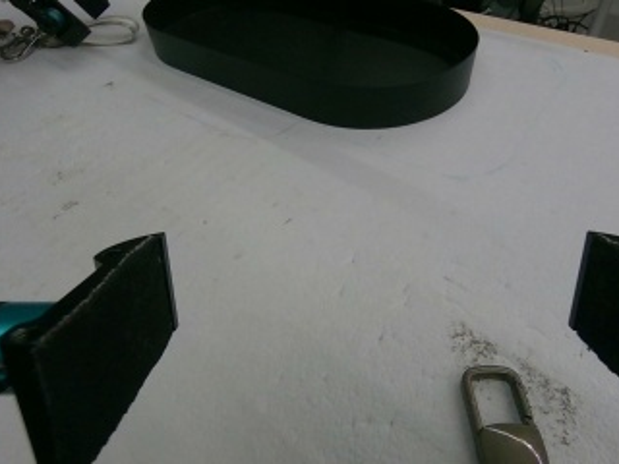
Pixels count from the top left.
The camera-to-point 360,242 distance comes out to 206 millimeters.
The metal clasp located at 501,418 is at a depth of 144 millimeters.
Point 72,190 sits 252 millimeters from the camera.
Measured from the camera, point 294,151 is 261 millimeters away.
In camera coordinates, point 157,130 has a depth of 288 millimeters.
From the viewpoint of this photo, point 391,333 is 171 millimeters away.
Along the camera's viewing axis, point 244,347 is 172 millimeters out.
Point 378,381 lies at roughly 158 millimeters from the camera.
